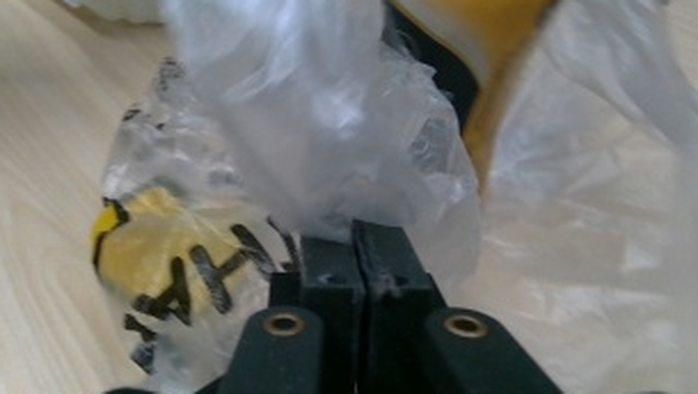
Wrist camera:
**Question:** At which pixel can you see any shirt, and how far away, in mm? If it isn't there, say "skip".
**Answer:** skip

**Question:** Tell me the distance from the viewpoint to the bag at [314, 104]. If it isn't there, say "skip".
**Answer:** roughly 96 millimeters

